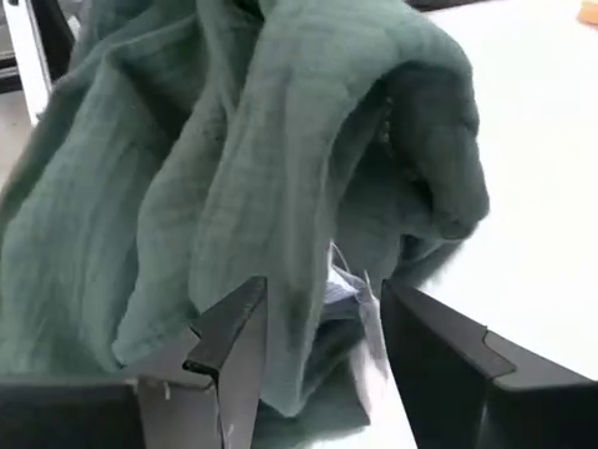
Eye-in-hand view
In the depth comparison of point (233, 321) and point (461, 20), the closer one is point (233, 321).
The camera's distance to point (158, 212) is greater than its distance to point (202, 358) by 3 inches.
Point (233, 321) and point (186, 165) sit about 4 inches from each other.
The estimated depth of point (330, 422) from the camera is 7 inches.
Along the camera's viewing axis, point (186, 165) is 6 inches out.
